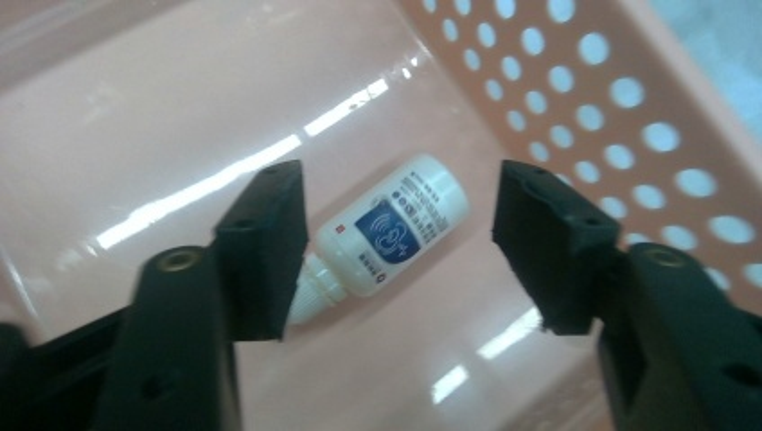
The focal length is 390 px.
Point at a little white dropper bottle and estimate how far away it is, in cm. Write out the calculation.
Pixel: (381, 237)
Endpoints: (342, 211), (393, 276)
Size in the image = √((393 − 342)² + (276 − 211)²) = 83 px
Physical size ≈ 3.1 cm
Distance from the camera = focal length × physical size / size in the image = 390 × 3.1 / 83 = 14.6 cm
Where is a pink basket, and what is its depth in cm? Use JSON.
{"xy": [575, 99], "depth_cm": 12.1}
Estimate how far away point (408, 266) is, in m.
0.160
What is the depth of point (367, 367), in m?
0.153
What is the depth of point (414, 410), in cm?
15.1
